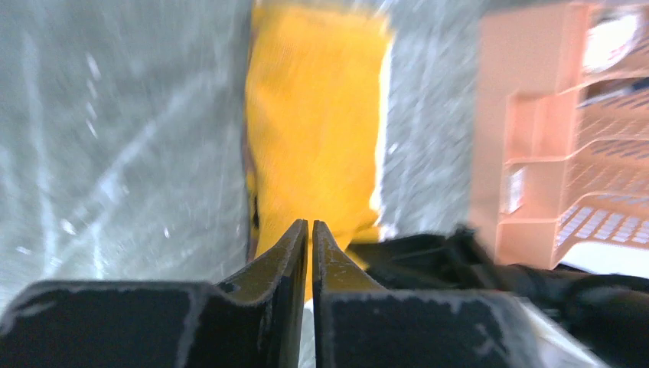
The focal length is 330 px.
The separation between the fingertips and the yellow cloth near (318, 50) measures 13 cm.
